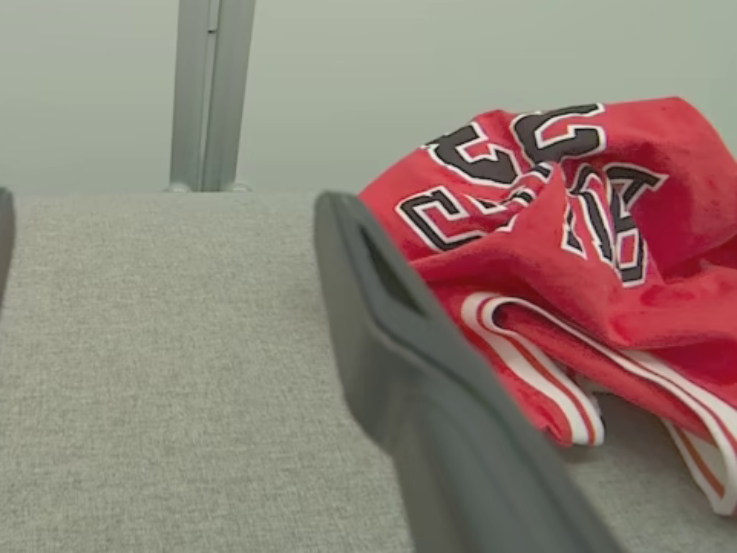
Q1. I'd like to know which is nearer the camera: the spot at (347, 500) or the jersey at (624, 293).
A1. The spot at (347, 500).

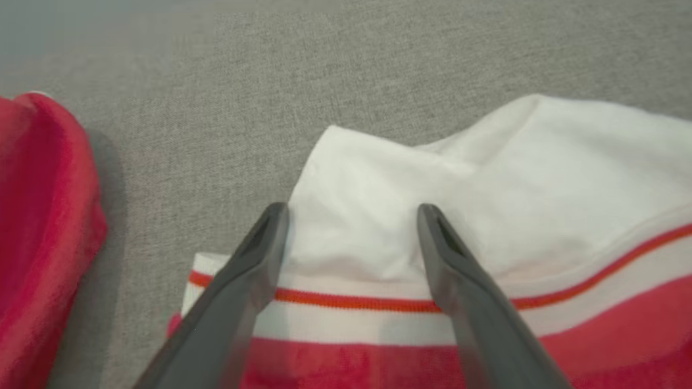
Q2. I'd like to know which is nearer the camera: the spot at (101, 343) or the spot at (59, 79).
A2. The spot at (101, 343).

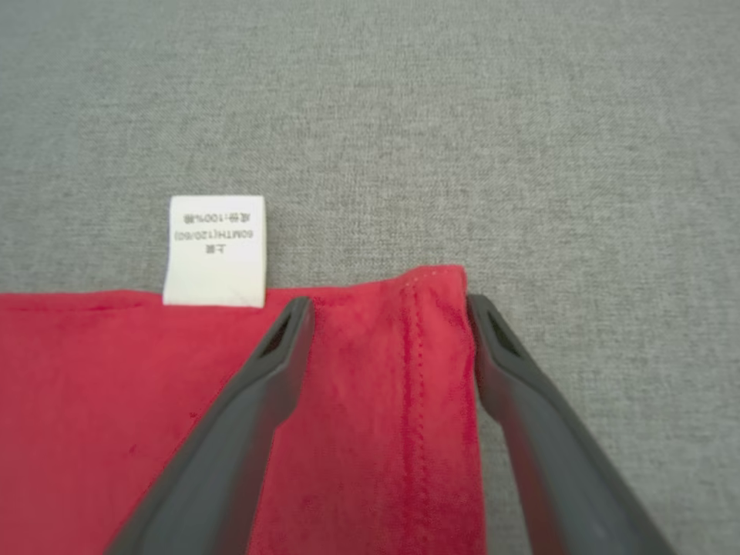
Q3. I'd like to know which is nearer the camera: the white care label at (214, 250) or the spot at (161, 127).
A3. The white care label at (214, 250).

